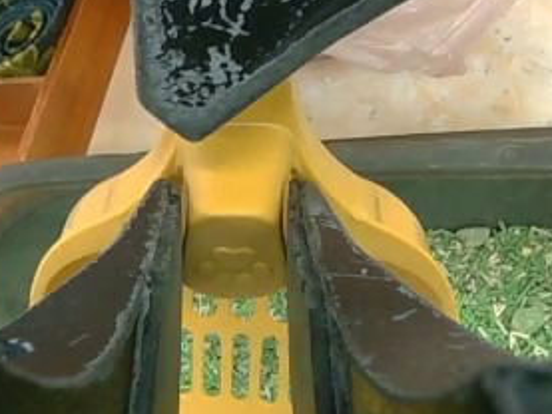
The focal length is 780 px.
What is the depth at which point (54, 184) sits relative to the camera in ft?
0.973

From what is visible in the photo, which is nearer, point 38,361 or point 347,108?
point 38,361

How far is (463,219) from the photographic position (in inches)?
12.86

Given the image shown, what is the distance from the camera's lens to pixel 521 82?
38.0 centimetres

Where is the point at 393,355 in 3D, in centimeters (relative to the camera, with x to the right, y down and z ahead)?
(1.1, 1.3, 7.4)

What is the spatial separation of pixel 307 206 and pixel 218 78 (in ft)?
0.095

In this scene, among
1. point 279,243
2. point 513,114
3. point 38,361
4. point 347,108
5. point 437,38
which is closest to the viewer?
point 38,361

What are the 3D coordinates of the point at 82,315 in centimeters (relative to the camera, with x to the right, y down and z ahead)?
(-2.1, 1.2, 8.6)

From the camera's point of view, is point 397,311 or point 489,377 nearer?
point 489,377

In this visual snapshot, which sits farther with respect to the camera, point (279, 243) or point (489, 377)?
point (279, 243)

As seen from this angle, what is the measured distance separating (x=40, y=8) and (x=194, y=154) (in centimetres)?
36.0

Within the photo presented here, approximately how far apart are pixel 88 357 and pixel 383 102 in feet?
1.119

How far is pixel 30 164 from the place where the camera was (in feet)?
0.983

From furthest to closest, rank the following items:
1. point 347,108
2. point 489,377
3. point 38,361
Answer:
point 347,108
point 38,361
point 489,377

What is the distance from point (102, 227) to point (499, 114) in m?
0.264

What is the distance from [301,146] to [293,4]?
0.044m

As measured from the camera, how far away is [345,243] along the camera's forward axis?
11.2 cm

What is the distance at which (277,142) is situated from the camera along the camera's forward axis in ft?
0.457

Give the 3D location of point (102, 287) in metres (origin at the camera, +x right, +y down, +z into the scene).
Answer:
(-0.021, 0.010, 0.095)

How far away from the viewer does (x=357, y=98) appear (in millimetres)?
404

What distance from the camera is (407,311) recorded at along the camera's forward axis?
8.9 cm

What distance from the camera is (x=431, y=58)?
28.5 centimetres

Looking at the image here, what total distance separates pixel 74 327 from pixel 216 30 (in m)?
0.045
